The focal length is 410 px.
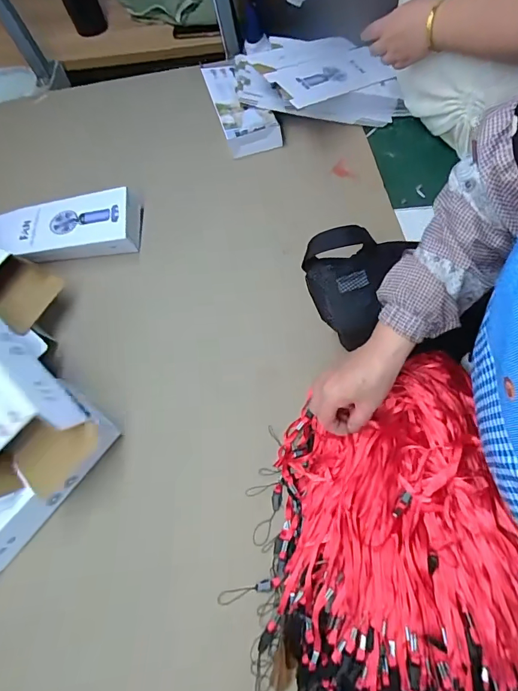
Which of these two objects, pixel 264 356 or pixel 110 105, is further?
pixel 110 105

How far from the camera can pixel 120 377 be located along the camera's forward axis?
68.5cm

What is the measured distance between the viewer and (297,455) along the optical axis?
0.538 metres

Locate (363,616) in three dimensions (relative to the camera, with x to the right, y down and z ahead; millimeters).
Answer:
(105, 260, 440)

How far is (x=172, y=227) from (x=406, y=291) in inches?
17.73

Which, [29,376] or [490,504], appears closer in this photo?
[490,504]

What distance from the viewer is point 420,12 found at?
51.5 cm

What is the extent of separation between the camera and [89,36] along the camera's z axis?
0.988 m

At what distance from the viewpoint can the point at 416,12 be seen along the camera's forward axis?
51.8 cm

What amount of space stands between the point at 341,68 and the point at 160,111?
0.460 meters

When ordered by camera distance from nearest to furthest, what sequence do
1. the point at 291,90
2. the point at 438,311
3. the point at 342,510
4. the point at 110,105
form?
the point at 438,311, the point at 342,510, the point at 291,90, the point at 110,105

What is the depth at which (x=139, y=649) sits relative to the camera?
57.8cm

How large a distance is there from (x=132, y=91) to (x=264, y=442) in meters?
0.798

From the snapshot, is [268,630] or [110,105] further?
[110,105]

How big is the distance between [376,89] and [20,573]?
921 mm

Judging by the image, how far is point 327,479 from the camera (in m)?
0.488

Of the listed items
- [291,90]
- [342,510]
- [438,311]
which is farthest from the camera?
[291,90]

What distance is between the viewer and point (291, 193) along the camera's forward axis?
730 mm

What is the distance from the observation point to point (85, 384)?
0.669m

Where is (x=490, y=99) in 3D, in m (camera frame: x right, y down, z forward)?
(0.364, -0.387, 0.569)

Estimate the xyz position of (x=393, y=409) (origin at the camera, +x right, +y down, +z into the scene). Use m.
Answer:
(0.163, 0.072, 0.497)

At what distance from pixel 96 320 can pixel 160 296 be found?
100 millimetres

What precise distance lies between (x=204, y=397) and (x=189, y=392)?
2.6 centimetres
